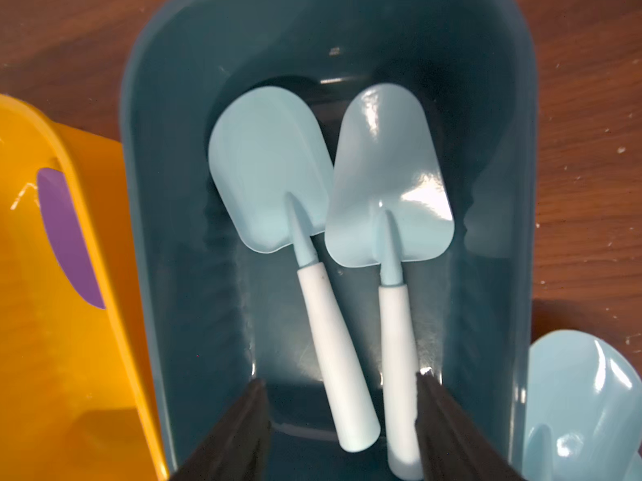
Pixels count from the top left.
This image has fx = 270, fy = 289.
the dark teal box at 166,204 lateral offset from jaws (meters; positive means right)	-0.086
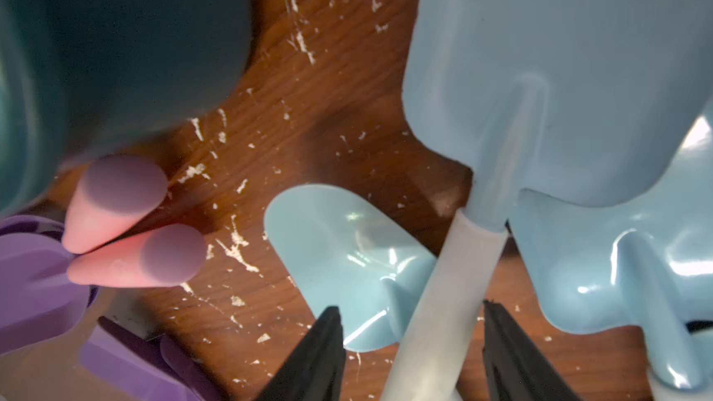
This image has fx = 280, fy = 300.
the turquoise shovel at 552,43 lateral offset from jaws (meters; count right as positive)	+0.037
